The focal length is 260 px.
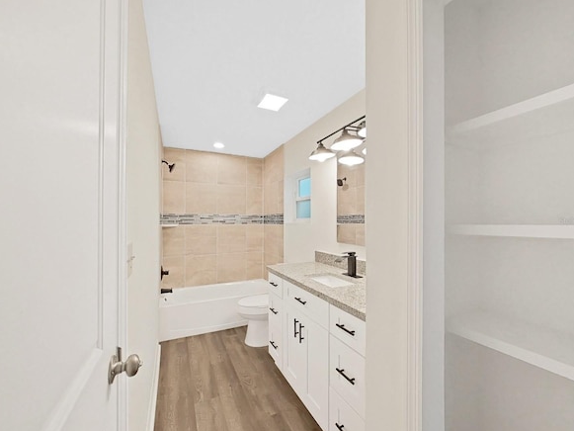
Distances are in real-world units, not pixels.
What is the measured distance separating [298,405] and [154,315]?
1.38 meters

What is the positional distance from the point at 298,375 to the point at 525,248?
5.40 feet

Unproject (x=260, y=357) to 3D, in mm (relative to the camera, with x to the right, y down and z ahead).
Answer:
(-275, 1436, 2549)

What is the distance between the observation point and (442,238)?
78 cm

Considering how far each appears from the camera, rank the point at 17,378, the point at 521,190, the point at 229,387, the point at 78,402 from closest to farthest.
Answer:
1. the point at 17,378
2. the point at 78,402
3. the point at 521,190
4. the point at 229,387

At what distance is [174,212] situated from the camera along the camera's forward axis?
3.70m

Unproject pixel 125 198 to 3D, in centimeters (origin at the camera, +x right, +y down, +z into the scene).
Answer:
(-49, -5, 77)

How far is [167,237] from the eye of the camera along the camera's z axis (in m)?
3.70

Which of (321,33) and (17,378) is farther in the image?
(321,33)

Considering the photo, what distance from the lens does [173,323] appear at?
2.96 m

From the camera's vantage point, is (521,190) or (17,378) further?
(521,190)

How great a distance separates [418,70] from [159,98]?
221 cm

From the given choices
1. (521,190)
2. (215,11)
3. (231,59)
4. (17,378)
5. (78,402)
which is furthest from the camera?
(231,59)

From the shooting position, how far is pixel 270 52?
1647 millimetres

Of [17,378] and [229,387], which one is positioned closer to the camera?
[17,378]

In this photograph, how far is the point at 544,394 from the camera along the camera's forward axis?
0.77m

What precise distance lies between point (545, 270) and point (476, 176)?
35cm

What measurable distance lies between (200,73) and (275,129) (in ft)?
4.02

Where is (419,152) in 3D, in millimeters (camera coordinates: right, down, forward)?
(377, -179, 746)

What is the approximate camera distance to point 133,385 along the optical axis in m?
1.05

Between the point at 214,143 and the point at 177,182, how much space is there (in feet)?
2.72

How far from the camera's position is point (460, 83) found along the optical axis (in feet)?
3.03

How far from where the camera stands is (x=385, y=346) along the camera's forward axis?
2.86 feet
